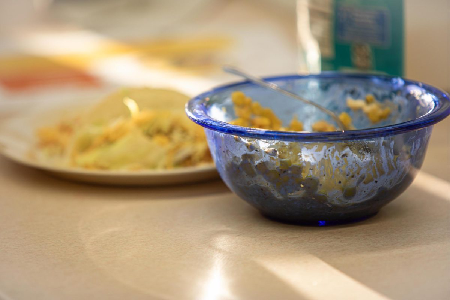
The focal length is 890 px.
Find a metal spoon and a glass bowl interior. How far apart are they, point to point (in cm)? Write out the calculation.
Metal spoon: at (282, 91), depth: about 58.1 cm
Glass bowl interior: at (330, 96), depth: about 60.3 cm
Difference across the image: about 3.4 cm
Depth difference = 60.3 - 58.1 = 2.2 cm
Straight-line distance = sqrt(difference across the image^2 + depth difference^2) = sqrt(3.4^2 + 2.2^2) = 4.0 cm
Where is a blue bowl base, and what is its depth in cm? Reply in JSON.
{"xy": [320, 221], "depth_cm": 52.7}
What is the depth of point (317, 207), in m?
0.512
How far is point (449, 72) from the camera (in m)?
0.683
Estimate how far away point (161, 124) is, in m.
0.642
